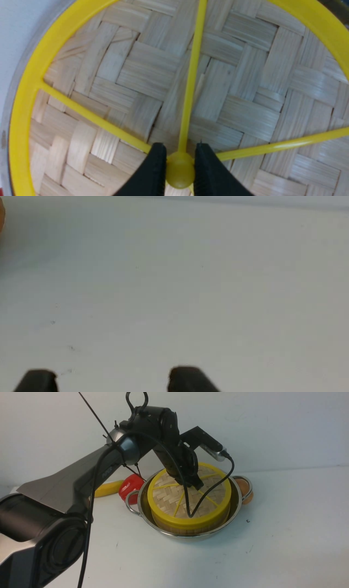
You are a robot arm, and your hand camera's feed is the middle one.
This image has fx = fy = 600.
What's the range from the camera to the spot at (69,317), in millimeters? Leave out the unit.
406

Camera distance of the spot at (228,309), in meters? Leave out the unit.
0.432

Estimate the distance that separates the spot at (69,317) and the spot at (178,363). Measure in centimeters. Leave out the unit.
8.2

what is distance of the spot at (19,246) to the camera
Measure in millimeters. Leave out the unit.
475

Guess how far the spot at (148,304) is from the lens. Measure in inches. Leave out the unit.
16.8

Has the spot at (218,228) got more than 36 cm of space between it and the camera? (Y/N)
Y.

